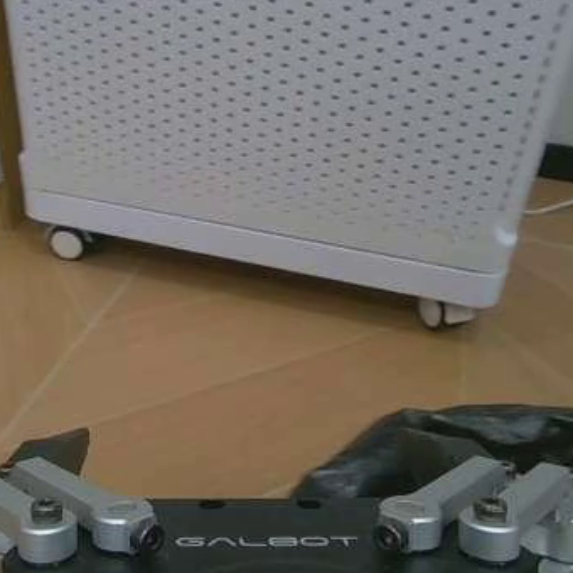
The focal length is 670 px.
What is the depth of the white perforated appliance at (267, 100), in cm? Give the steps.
Real size ≈ 54.1 cm
Edges: (19, 100), (555, 100)
Apparent size = 555 - 19 = 536 px
Distance from the camera = focal length · real size / apparent size = 670 · 54.1 / 536 = 67.6 cm
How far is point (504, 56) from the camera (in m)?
0.558
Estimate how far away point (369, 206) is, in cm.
67.1
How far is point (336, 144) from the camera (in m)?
0.648
